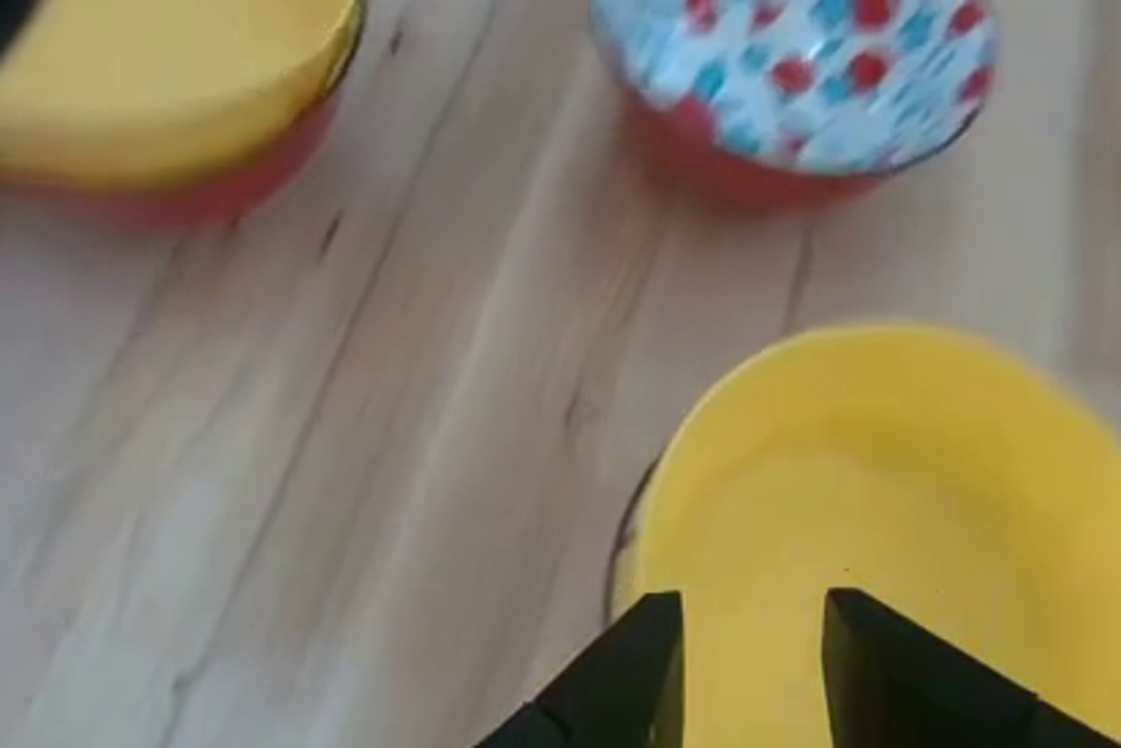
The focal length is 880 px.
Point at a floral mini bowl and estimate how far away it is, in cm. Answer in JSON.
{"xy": [804, 82], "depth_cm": 29.7}
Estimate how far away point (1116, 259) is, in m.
0.31
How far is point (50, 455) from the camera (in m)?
0.22
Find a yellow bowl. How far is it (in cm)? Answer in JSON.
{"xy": [888, 469], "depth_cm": 21.8}
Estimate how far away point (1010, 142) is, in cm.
32.1
